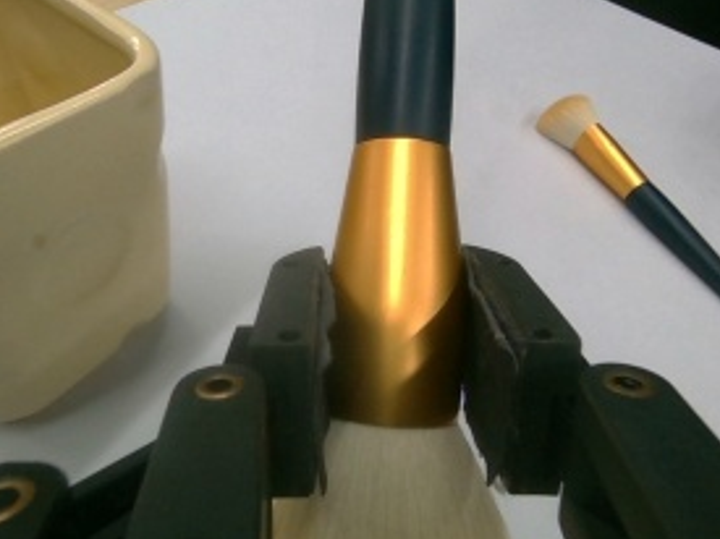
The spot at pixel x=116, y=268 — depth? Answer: Approximately 6.6 inches
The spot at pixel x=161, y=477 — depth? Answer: Approximately 2.1 inches
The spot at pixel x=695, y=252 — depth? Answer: Approximately 11.8 inches
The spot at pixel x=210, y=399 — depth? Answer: Approximately 2.5 inches
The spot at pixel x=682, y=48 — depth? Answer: Approximately 19.1 inches
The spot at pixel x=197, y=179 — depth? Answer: Approximately 10.6 inches
